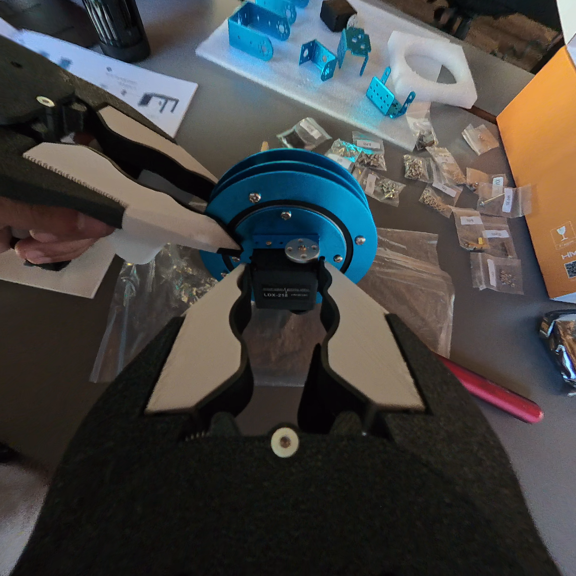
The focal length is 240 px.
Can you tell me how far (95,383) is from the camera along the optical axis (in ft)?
0.612

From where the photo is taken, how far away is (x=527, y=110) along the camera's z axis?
0.312 meters

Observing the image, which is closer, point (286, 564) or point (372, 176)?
point (286, 564)

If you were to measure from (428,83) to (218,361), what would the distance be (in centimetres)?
45.1

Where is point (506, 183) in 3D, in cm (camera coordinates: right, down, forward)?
(28.4, -13.6, 31.4)

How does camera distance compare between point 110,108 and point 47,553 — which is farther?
point 110,108

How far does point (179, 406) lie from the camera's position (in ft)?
0.205

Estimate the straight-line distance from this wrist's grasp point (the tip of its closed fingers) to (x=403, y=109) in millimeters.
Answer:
318

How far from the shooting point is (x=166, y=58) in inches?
12.22

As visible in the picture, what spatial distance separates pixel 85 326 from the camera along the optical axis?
0.198 metres

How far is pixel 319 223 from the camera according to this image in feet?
0.470

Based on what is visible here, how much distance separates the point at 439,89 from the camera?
0.334 m

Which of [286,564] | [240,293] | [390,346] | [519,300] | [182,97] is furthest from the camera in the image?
[182,97]

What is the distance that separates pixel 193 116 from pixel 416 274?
31.2 cm

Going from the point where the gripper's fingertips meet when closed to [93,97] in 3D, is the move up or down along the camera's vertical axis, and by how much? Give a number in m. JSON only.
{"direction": "up", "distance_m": 0.095}

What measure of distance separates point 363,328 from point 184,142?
0.295 metres

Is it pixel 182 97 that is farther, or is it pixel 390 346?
pixel 182 97

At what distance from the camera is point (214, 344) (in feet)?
0.263

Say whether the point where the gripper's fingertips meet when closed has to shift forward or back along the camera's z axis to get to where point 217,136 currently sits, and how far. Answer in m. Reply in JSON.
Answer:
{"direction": "forward", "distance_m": 0.129}

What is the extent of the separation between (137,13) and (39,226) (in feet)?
1.067

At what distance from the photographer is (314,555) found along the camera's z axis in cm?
3.8

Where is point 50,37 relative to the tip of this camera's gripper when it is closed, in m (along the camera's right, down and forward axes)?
(-0.283, -0.285, 0.137)

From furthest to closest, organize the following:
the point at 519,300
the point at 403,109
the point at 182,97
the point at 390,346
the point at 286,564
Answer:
the point at 403,109, the point at 182,97, the point at 519,300, the point at 390,346, the point at 286,564

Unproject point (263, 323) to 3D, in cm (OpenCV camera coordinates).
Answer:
(-2.2, 3.2, 21.7)

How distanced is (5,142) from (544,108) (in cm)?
49.4

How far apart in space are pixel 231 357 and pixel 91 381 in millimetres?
181

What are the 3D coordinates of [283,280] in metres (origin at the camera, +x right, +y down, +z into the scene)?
(-0.002, -0.004, 0.143)
